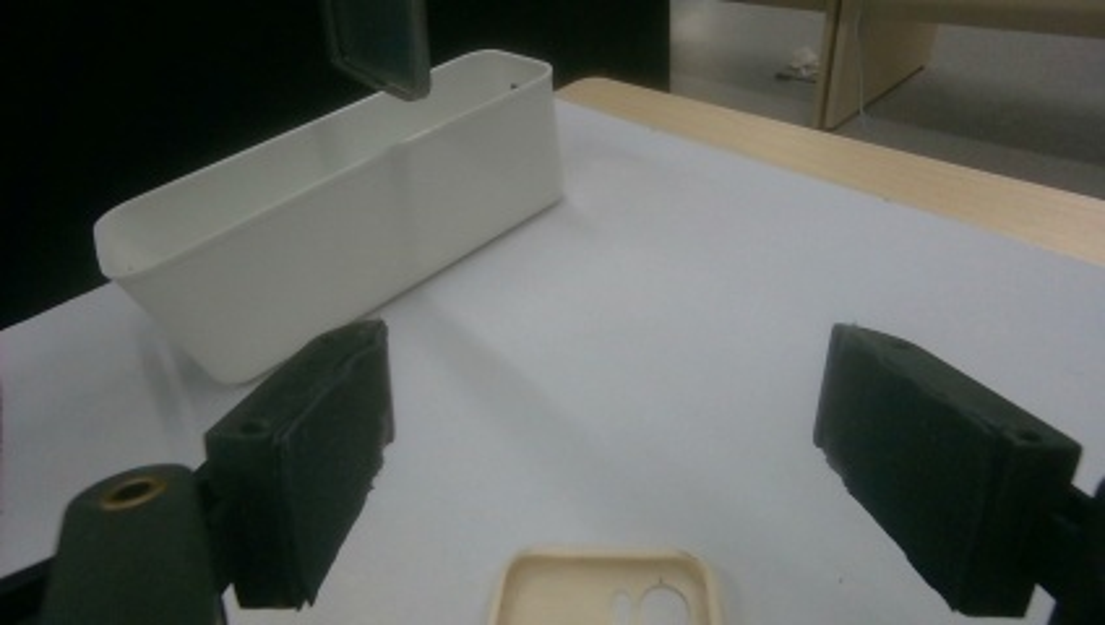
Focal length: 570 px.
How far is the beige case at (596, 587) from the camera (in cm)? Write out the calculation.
Real size ≈ 8.1 cm
Edges: (499, 587), (715, 587)
Apparent size = 715 − 499 = 216 px
Distance = focal length × real size ÷ apparent size = 570 × 8.1 ÷ 216 = 21.4 cm
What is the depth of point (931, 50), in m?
1.92
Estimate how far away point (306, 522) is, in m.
0.07
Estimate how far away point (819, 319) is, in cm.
29.4
